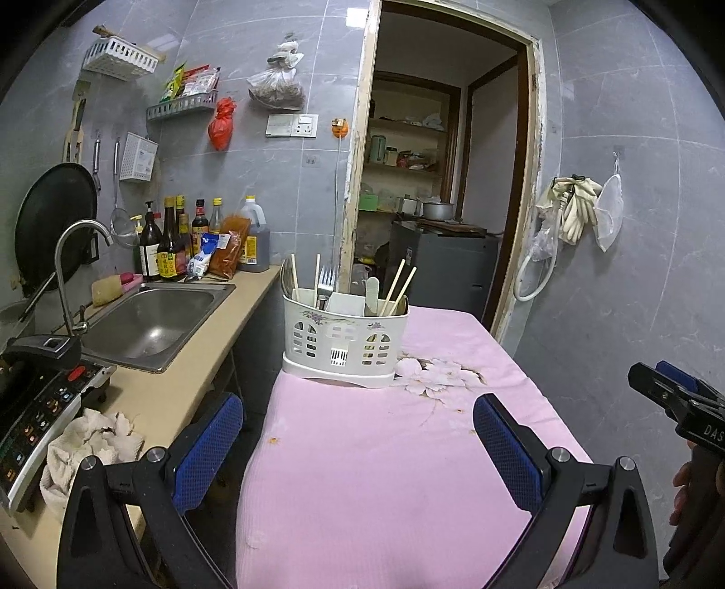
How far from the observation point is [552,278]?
0.936m

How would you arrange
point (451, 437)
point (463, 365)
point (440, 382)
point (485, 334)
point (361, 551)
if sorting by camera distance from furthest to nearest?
point (485, 334) → point (463, 365) → point (440, 382) → point (451, 437) → point (361, 551)

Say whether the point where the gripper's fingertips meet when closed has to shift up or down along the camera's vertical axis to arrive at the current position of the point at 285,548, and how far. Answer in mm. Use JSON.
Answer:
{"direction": "down", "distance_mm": 182}

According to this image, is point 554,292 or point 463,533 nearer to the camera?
point 463,533

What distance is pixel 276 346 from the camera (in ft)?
3.512

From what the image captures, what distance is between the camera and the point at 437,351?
55.6 cm

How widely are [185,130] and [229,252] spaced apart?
54.3 centimetres

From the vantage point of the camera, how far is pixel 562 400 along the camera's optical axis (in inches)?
32.22

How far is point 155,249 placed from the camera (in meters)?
0.683

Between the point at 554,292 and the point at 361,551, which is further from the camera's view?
the point at 554,292

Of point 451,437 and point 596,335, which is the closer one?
point 451,437

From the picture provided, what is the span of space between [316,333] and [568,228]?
0.933 meters

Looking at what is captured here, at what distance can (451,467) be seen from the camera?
11.64 inches

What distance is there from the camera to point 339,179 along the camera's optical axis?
2.810 feet

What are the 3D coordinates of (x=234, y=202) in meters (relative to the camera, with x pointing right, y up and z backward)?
(-0.432, 0.397, -0.852)

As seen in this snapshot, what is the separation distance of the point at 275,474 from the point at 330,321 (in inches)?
8.41

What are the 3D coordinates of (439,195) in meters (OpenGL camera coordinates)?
(0.650, 0.968, -2.028)

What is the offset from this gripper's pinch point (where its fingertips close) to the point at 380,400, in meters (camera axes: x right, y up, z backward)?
(0.034, -0.094, -0.279)

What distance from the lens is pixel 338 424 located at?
35.6 centimetres

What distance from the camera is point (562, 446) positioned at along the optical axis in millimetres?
313

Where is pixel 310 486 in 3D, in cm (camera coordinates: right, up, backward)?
(-5.2, -18.5, -25.9)

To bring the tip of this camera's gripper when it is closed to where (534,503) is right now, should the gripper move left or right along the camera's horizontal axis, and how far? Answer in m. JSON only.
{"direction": "right", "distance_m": 0.050}

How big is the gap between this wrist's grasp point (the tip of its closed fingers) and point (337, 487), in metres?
0.204

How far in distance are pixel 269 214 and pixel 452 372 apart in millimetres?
769

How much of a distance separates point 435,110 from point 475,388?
233.9cm

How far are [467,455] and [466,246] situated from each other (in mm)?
1255

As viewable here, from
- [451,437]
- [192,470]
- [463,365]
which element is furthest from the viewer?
[463,365]
